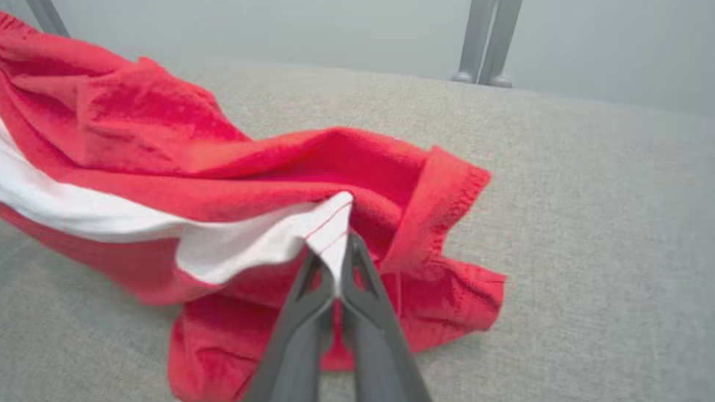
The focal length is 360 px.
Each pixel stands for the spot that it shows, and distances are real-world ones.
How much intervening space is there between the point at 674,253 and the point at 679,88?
0.535 meters

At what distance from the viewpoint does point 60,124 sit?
0.484ft

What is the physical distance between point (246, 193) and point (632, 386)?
0.205 m

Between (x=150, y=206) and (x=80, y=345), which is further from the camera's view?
(x=80, y=345)

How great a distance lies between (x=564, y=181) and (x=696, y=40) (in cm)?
49.9

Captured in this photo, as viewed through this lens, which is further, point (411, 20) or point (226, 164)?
point (411, 20)

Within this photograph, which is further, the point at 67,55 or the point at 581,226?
the point at 581,226

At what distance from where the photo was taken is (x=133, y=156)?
131 mm

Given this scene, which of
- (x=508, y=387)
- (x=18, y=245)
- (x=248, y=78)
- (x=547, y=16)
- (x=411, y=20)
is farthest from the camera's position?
(x=411, y=20)

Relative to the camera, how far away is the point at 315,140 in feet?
0.418

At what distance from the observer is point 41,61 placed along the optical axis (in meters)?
0.157

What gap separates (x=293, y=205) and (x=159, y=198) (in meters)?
0.050

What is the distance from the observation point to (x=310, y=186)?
113 millimetres

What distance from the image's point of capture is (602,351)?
0.193 meters

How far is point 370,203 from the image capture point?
121 mm

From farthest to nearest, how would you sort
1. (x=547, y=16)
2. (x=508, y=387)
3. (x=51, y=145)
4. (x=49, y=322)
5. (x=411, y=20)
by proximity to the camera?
(x=411, y=20), (x=547, y=16), (x=49, y=322), (x=508, y=387), (x=51, y=145)

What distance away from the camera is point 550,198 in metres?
0.266

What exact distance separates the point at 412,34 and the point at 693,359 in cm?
61.4

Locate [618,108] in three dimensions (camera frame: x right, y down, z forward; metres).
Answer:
(0.244, -0.086, 0.360)

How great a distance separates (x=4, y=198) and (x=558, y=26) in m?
0.714

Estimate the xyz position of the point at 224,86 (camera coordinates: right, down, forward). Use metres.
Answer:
(-0.146, -0.126, 0.391)

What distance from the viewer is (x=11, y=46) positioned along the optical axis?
15.7cm

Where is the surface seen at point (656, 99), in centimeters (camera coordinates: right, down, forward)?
(48.9, -16.7, 63.2)
